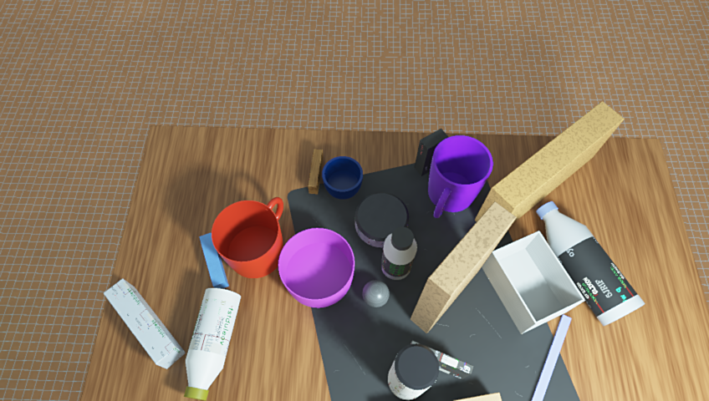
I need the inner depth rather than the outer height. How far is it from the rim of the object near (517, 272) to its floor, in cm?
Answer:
6.5
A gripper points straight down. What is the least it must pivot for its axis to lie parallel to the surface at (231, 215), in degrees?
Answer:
2
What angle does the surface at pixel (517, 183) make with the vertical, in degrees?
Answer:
90
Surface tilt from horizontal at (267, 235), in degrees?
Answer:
0
